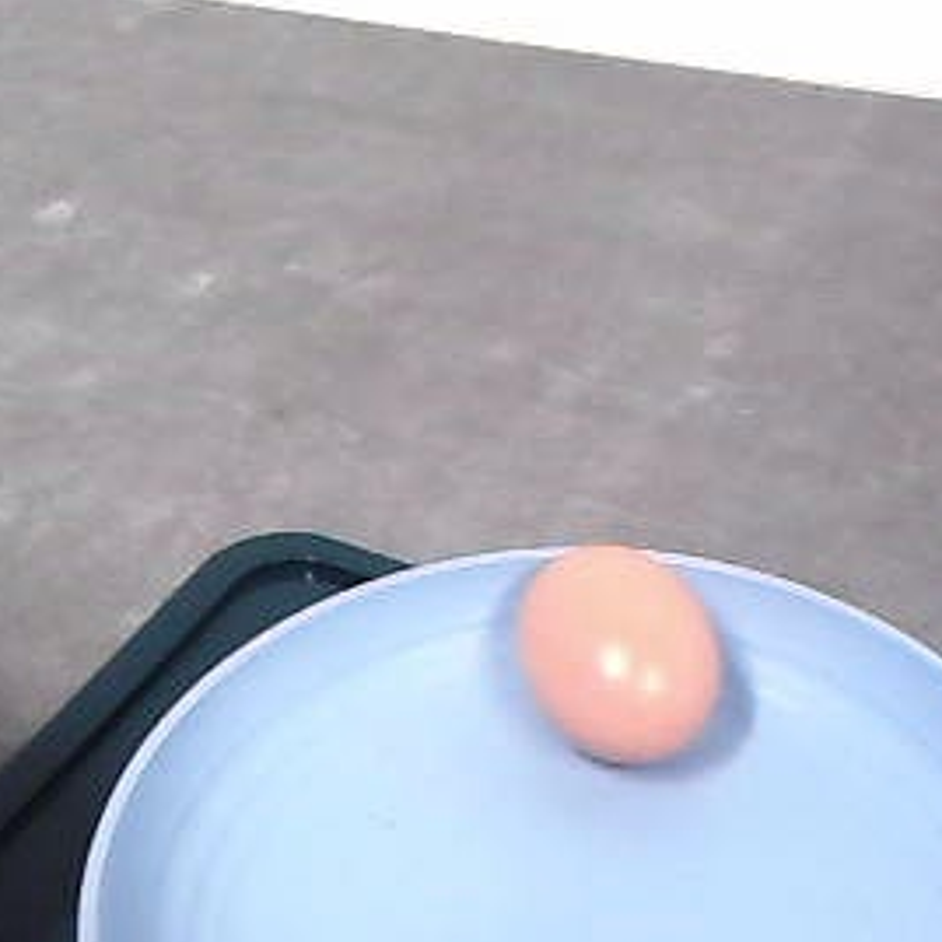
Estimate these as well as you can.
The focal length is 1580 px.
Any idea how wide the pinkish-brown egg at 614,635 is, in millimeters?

About 44 mm

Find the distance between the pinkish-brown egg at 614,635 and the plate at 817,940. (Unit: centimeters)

About 7.6 cm

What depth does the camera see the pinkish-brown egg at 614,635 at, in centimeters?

About 34.2 cm

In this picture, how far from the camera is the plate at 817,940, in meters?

About 0.326 m

